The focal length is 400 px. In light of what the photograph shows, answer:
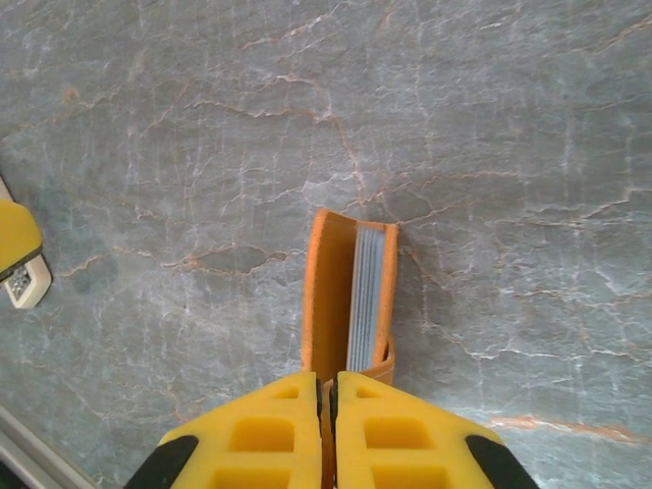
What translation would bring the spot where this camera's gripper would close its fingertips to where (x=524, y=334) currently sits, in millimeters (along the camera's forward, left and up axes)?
(78, -83, -5)

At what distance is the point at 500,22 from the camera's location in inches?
6.92

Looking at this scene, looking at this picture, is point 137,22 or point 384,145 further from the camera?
point 137,22

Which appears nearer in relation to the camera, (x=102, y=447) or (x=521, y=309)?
(x=521, y=309)

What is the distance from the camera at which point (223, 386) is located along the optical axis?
241 millimetres

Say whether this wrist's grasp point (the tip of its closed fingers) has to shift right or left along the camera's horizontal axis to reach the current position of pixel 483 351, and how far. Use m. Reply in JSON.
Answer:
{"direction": "right", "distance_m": 0.068}

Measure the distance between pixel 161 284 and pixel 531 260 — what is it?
220 mm

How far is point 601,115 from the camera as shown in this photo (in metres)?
0.159

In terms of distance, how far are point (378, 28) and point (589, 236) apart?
13.9cm

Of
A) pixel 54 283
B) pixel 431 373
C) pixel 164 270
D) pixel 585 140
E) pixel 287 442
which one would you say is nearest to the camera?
pixel 287 442

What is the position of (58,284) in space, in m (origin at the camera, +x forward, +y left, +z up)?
(0.312, 0.215, -0.034)

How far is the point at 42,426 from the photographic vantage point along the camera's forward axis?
12.60 inches

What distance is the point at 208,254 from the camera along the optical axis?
0.247 meters

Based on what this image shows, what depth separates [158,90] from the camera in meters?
0.266

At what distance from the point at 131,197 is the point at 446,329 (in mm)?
225

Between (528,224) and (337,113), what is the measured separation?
0.355 feet

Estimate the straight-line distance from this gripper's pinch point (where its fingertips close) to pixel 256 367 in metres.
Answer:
0.149

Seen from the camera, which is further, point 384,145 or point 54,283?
point 54,283

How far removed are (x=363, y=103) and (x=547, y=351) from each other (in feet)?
0.472

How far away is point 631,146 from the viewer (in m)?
0.155

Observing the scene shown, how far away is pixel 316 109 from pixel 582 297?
155mm

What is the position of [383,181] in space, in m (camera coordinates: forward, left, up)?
(0.199, -0.027, 0.030)

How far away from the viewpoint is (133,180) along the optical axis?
0.276m

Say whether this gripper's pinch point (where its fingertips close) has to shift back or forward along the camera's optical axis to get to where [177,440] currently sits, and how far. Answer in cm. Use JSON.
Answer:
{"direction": "back", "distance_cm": 3.1}

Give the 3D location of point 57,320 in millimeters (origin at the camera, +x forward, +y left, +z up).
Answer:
(312, 216, -63)

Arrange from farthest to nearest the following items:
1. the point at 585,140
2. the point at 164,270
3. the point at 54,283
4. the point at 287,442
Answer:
the point at 54,283
the point at 164,270
the point at 585,140
the point at 287,442

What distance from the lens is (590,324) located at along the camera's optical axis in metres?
0.161
